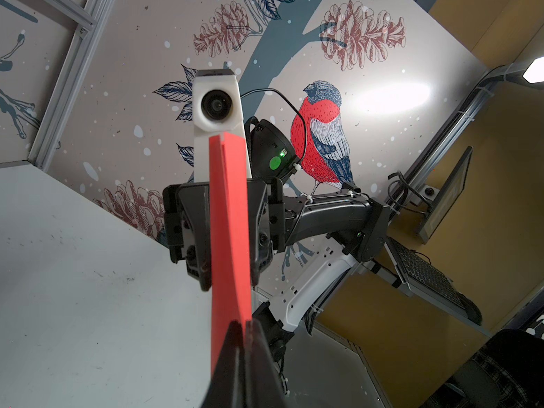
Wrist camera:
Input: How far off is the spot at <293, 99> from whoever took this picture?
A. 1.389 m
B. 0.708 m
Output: B
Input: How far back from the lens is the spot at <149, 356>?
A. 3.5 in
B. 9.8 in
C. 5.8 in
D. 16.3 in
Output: D
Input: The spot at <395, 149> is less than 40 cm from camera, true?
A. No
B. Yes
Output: A
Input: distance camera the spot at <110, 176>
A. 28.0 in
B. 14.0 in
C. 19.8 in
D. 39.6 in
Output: A
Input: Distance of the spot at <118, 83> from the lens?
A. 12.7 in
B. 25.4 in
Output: B
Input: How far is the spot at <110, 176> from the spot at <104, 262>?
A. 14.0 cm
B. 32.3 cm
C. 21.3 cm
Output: B
